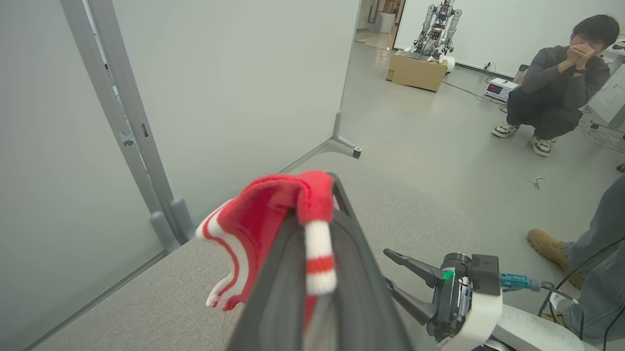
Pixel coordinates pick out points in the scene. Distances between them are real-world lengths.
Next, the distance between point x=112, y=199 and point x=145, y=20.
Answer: I'd say 419 mm.
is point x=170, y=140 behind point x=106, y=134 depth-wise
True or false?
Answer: True.
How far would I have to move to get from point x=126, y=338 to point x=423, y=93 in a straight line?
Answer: Just about 2957 mm.
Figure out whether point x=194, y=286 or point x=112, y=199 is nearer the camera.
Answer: point x=194, y=286
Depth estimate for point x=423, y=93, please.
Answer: Looks like 2637 mm.
